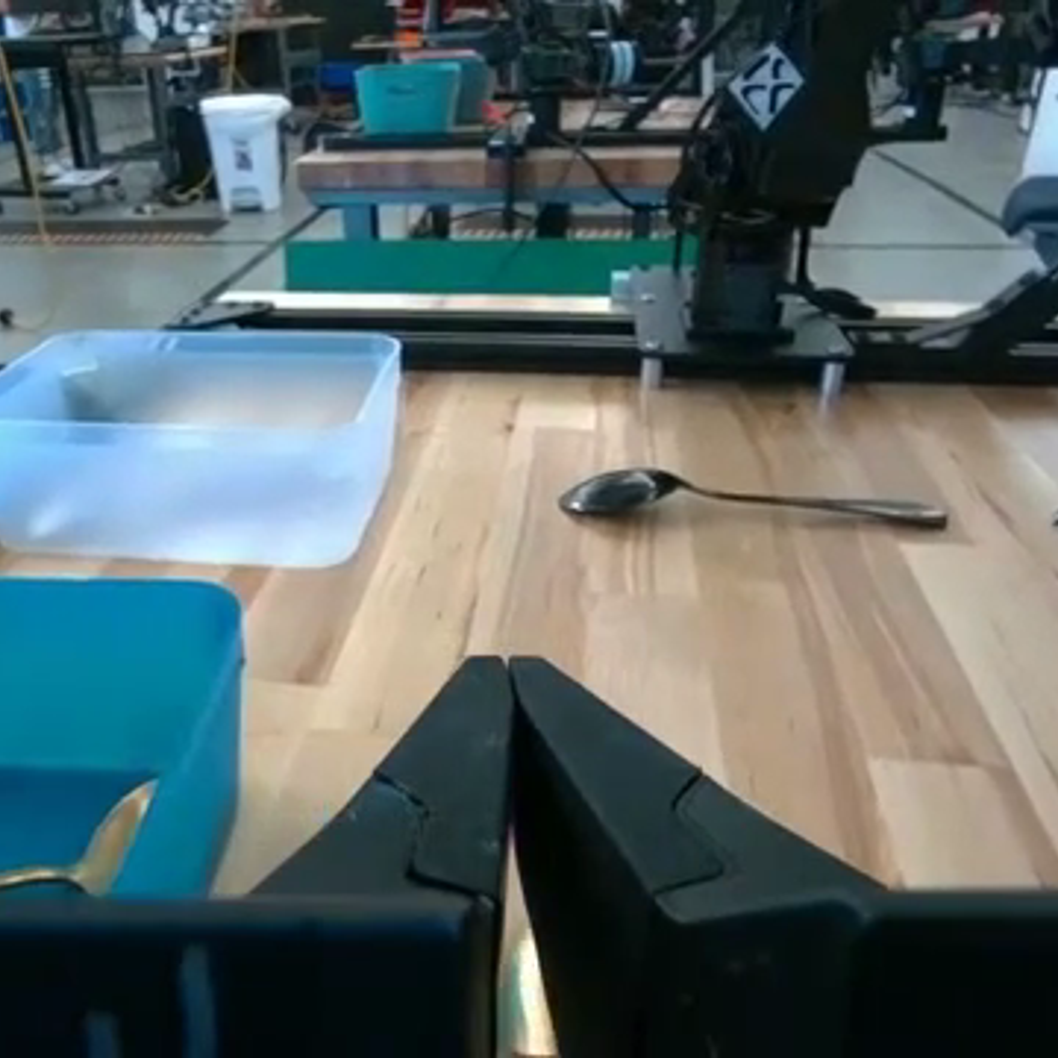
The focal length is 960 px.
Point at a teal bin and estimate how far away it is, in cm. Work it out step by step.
Location: (407, 92)
Endpoints: (360, 98), (456, 98)
Size in the image = 456 - 360 = 96 px
Real size ≈ 17.2 cm
Distance = focal length × real size / size in the image = 960 × 17.2 / 96 = 172.0 cm
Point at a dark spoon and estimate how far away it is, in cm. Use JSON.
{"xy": [624, 489], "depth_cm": 45.2}
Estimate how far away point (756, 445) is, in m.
0.509
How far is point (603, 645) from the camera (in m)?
0.359
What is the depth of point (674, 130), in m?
1.616
